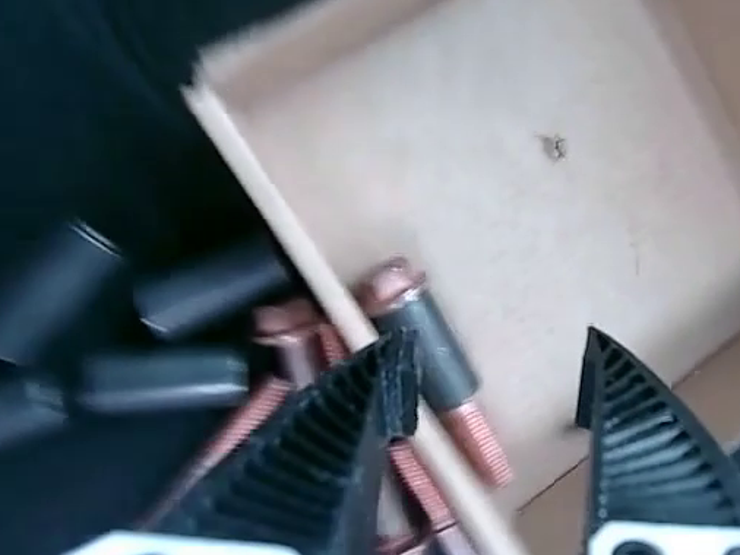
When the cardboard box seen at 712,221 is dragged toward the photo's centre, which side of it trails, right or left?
right
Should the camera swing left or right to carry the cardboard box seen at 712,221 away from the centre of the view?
left
